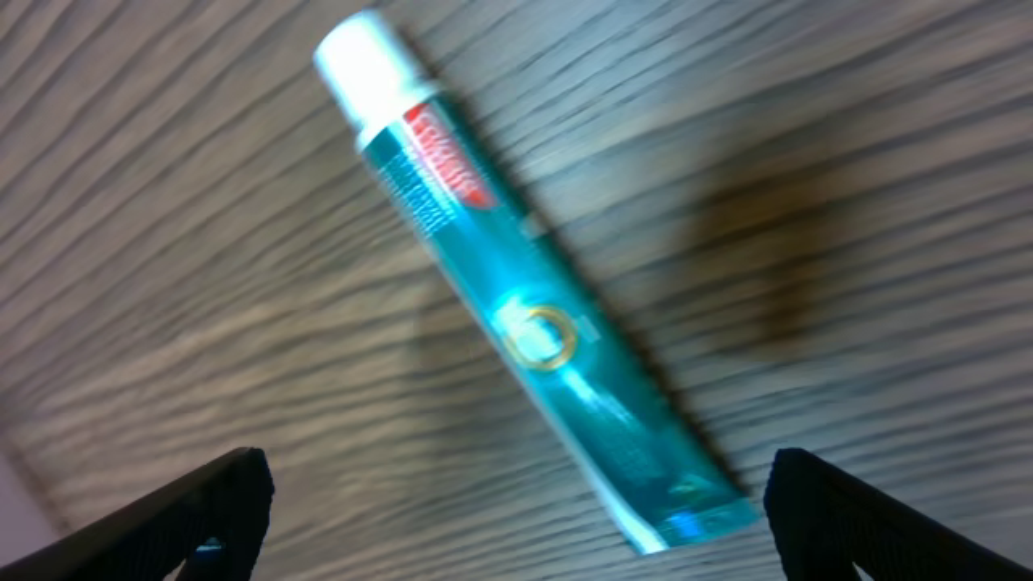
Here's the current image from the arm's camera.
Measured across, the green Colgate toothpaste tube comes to 0.9 inches.
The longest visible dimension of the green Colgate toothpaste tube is 5.7 inches.
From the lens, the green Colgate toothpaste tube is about 4.9 inches away.
